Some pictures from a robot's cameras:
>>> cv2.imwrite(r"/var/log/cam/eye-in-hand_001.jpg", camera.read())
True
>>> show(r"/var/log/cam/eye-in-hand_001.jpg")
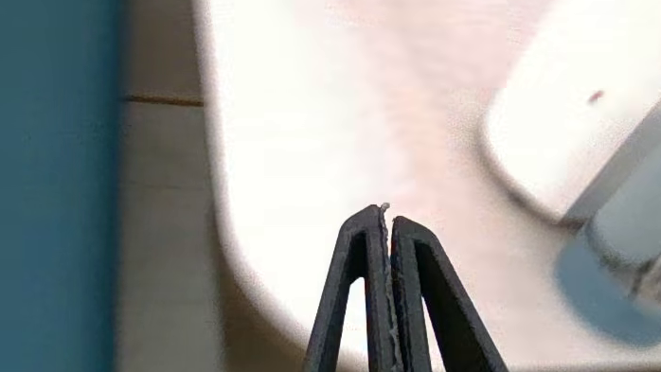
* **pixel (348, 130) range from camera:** 62.4cm
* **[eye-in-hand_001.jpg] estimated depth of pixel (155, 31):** 154.8cm
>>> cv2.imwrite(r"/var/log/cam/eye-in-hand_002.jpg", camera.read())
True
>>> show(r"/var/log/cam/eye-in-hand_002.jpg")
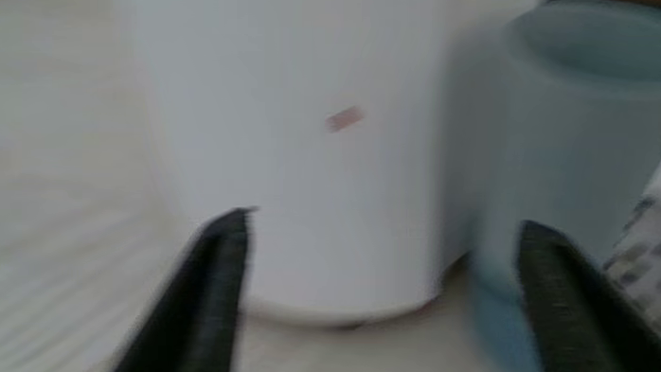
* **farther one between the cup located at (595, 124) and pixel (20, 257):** pixel (20, 257)
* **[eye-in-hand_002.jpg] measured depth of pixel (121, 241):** 41.7cm
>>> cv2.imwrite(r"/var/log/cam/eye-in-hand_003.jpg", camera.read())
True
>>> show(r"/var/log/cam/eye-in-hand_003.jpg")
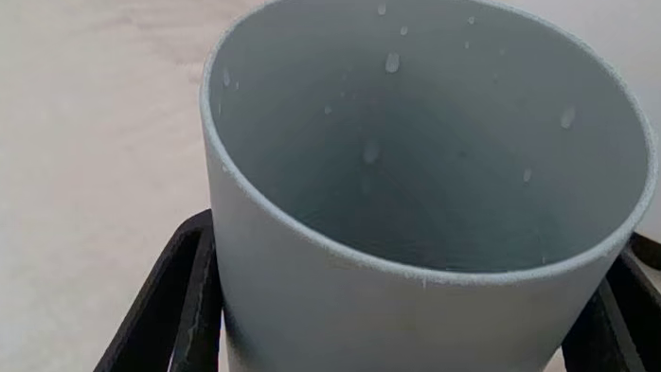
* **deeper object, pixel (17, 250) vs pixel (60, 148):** pixel (60, 148)
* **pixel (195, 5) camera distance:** 33.5cm
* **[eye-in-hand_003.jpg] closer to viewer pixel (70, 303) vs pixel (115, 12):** pixel (70, 303)
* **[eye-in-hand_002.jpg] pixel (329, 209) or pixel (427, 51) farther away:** pixel (329, 209)
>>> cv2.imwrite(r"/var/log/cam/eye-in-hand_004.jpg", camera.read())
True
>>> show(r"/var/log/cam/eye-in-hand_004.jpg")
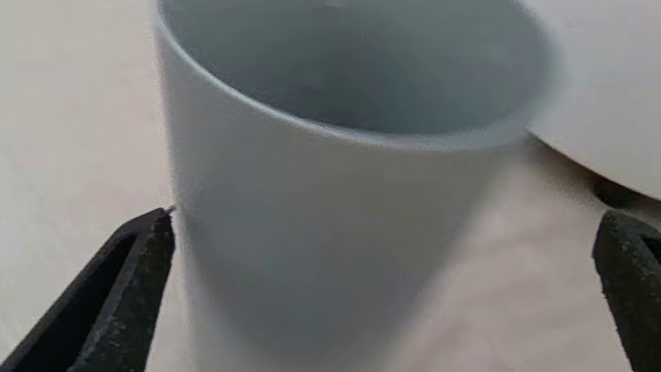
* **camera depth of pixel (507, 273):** 23.7cm
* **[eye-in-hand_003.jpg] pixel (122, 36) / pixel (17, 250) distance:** 14.3cm
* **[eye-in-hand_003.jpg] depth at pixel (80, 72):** 26.9cm
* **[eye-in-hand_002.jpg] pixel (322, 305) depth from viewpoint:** 33.0cm
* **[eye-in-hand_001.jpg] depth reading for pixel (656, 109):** 50.3cm
